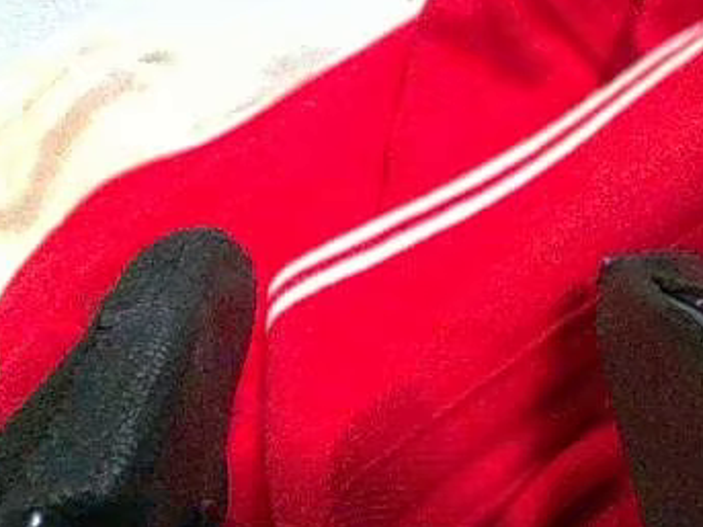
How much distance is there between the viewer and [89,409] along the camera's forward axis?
67 millimetres

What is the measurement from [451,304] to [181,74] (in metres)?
0.235

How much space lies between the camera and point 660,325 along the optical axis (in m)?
0.083

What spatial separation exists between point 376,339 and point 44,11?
41.1 cm

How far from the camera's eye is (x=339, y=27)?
39.4 cm

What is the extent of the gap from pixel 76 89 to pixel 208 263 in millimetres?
262

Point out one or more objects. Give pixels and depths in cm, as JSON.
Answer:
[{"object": "red striped garment", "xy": [617, 150], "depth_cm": 12.4}]

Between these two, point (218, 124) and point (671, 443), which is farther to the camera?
point (218, 124)

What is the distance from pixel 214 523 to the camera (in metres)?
0.081

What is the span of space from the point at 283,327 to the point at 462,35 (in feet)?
0.313

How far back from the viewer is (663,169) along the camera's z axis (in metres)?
0.115

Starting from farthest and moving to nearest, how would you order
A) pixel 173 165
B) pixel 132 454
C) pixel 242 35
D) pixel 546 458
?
1. pixel 242 35
2. pixel 173 165
3. pixel 546 458
4. pixel 132 454

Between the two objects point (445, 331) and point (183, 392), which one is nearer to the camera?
point (183, 392)

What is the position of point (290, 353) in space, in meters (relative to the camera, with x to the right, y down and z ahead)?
(-0.009, 0.014, 0.126)

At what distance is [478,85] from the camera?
18.3 cm

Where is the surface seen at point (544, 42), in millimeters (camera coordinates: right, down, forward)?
(42, -48, 179)

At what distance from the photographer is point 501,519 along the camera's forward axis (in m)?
0.106

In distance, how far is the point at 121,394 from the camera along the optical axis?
0.068 m
